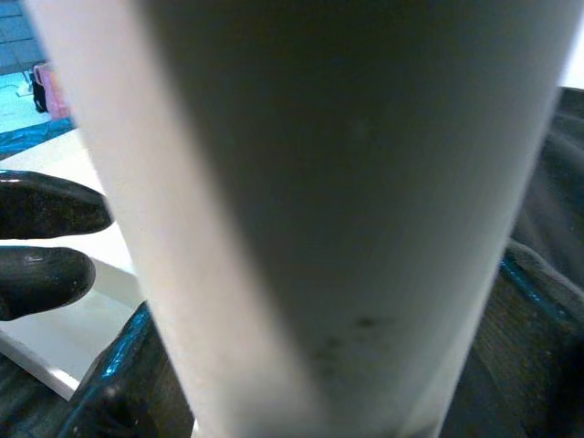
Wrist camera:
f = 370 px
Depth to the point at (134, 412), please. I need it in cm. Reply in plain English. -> Its depth is about 5.9 centimeters.
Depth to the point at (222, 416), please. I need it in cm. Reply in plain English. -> Its depth is about 6.1 centimeters.
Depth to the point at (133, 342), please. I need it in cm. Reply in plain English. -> Its depth is about 6.4 centimeters.
